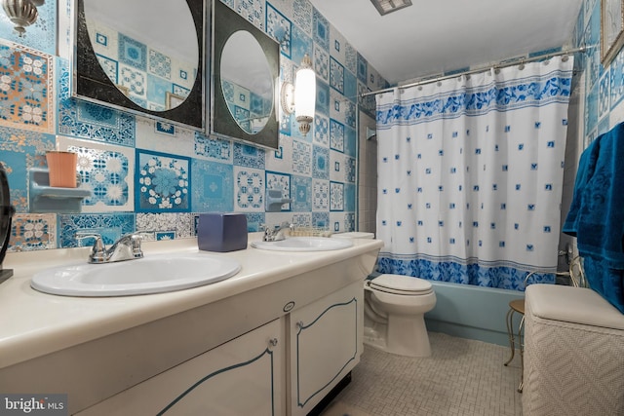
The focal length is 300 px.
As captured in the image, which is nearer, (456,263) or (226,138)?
(226,138)

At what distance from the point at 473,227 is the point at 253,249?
1.81m

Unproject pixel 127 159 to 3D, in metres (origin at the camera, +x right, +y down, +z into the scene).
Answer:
(-0.63, -0.17, 1.02)

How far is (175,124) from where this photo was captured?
1155mm

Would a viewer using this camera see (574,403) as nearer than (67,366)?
No

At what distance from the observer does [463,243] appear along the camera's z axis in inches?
86.9

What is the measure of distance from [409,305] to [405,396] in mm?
508

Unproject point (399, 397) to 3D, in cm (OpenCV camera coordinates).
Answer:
(43, 94, 149)

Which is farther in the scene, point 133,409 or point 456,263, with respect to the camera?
point 456,263

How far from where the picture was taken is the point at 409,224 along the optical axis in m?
2.42

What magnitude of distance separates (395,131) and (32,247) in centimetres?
234

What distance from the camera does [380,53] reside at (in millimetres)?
2584

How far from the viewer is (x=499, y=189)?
219cm

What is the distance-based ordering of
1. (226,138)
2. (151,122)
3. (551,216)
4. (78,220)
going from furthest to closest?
(551,216)
(226,138)
(151,122)
(78,220)

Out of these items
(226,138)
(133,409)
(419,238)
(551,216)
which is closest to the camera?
(133,409)

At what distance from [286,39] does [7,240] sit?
1.62m

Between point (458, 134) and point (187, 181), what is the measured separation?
196 centimetres

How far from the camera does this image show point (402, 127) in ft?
8.13

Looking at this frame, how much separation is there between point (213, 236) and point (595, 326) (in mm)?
1284

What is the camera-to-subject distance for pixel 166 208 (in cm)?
113

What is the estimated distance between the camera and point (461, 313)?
84.1 inches

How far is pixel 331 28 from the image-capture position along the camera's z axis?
221cm

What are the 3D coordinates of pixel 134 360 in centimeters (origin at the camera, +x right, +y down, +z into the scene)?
(-33, 28, 56)
